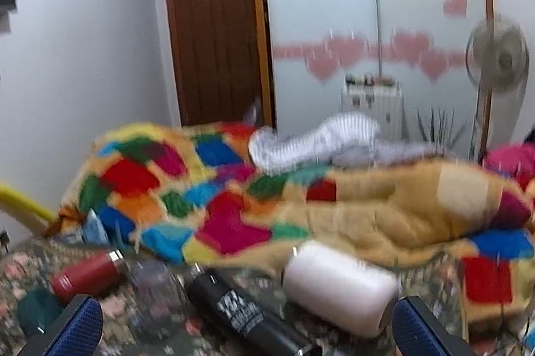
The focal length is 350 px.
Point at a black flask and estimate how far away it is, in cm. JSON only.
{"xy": [255, 328], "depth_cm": 35.9}
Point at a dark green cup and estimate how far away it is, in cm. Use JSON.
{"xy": [40, 312], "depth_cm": 40.1}
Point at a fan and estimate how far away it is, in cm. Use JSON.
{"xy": [496, 57], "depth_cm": 128.3}
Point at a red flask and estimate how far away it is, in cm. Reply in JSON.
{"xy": [87, 275], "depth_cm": 49.2}
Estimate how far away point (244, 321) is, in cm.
37.1
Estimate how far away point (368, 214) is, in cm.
73.0
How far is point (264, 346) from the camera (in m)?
0.34
